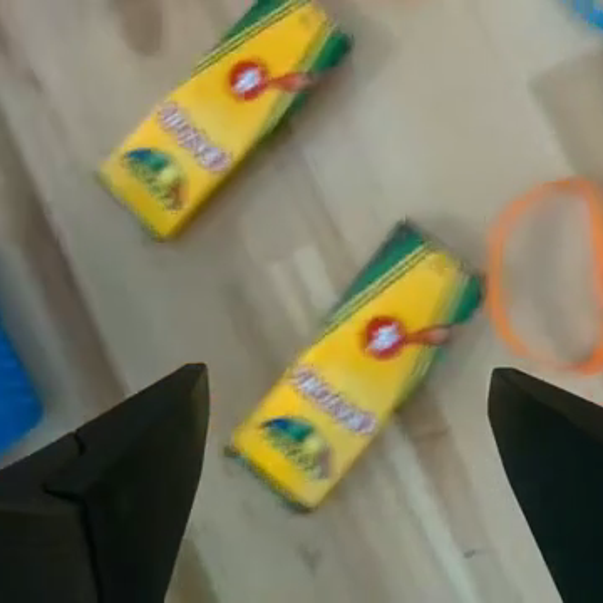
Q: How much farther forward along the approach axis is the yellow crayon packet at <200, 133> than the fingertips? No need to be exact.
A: ~104 millimetres
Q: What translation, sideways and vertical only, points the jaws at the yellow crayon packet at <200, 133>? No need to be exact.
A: 46 millimetres left; 47 millimetres up
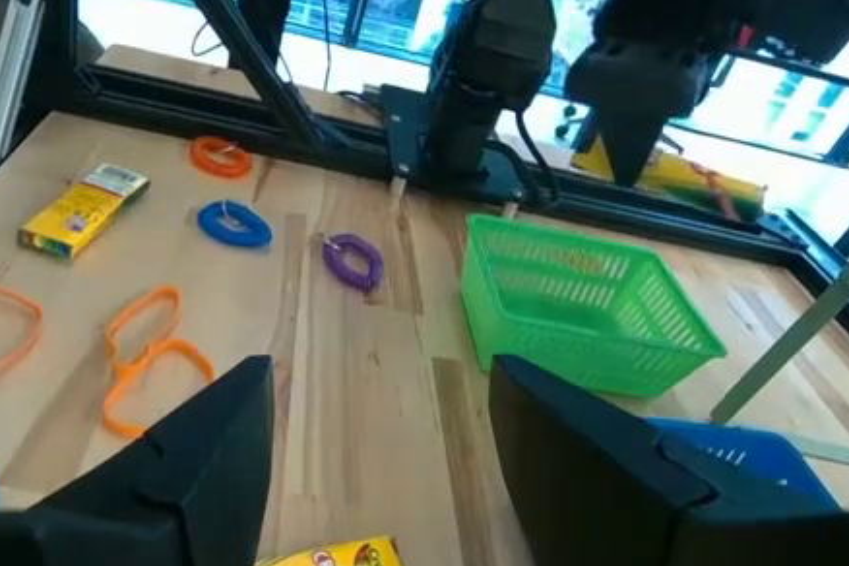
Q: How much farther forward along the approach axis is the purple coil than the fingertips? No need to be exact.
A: ~319 millimetres
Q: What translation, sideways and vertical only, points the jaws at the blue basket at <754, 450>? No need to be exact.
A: 211 millimetres right; 149 millimetres down
